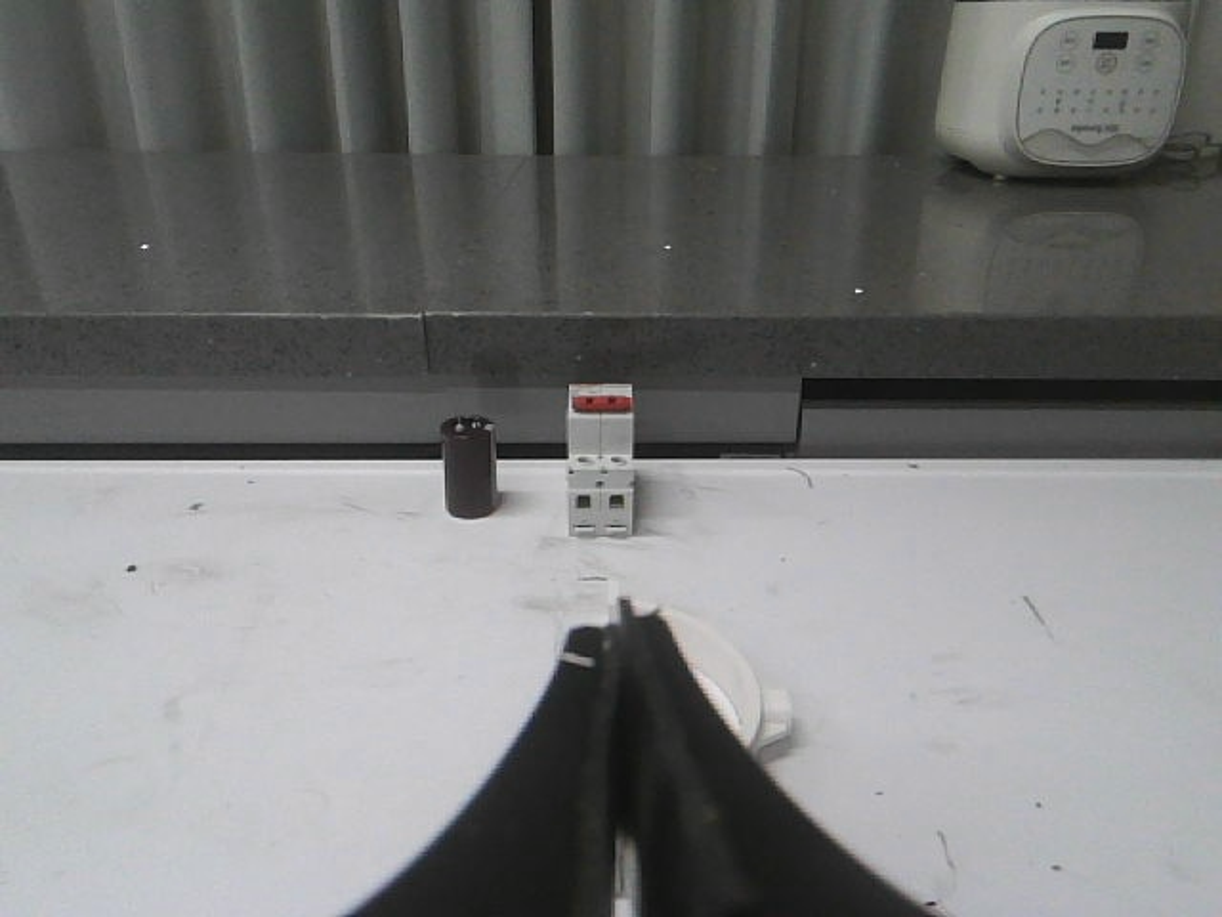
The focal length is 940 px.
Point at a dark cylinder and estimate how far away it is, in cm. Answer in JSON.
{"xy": [466, 467], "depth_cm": 51.5}
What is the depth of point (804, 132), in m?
1.05
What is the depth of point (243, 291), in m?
0.59
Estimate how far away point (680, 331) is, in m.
0.56
